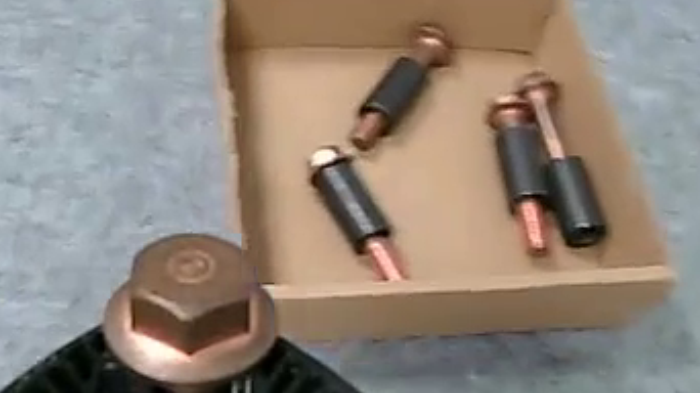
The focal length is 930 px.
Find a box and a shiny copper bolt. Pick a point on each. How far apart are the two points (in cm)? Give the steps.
Box: pixel (308, 37), depth ≈ 40.6 cm
Shiny copper bolt: pixel (398, 89), depth ≈ 38.8 cm
Gap in the image plane ≈ 4.3 cm
Depth gap = 40.6 − 38.8 = 1.8 cm
Distance = √(gap in the image plane² + depth gap²) = √(4.3² + 1.8²) = 4.7 cm
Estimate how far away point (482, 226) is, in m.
0.37
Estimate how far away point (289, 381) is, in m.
0.12
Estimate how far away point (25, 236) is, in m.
0.38
